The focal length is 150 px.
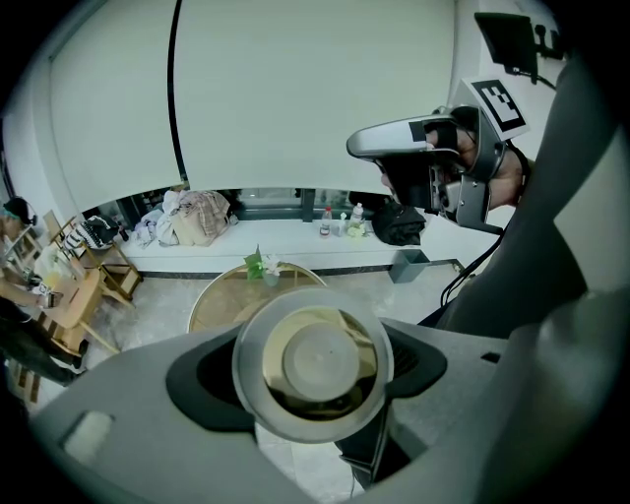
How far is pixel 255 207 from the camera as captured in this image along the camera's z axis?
45.23 inches

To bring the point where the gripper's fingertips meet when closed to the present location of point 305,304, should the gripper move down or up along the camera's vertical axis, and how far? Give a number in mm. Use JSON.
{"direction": "up", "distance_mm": 18}

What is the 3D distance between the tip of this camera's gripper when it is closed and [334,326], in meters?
0.021

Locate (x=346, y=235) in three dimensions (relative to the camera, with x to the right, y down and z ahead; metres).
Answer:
(0.225, -0.098, 1.063)

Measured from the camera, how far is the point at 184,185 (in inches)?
30.12

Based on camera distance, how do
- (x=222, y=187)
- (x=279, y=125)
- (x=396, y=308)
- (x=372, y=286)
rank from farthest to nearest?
(x=372, y=286)
(x=396, y=308)
(x=222, y=187)
(x=279, y=125)

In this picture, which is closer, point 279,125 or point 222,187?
point 279,125

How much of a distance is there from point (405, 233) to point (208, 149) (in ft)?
4.509

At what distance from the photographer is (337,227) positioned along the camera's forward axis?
3.644 feet

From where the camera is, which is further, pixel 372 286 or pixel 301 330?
pixel 372 286

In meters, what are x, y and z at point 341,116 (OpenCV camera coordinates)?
(0.146, -0.742, 0.663)

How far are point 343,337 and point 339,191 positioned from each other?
1.169 meters

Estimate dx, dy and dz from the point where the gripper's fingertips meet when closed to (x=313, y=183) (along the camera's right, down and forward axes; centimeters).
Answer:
(-1.7, -47.5, 79.9)

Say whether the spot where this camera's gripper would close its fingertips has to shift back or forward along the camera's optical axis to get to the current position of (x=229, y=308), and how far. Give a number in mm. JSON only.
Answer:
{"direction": "forward", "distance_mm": 583}

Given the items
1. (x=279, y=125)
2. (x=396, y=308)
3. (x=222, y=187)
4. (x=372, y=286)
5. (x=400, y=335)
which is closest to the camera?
(x=400, y=335)

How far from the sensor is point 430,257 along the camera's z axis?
4.341 feet

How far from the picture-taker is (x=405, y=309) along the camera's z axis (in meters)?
1.073

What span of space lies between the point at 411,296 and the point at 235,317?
1.379 m

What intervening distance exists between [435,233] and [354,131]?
3.474 feet

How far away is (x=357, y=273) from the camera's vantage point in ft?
4.315

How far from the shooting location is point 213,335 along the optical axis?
70mm

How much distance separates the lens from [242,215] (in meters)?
1.075

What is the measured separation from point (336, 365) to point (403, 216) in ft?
3.489

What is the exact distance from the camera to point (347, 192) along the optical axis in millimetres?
1155

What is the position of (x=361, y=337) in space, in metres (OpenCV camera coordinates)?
(0.030, 0.056, 0.084)

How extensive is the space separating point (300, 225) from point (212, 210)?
617 mm

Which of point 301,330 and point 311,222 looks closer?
point 301,330
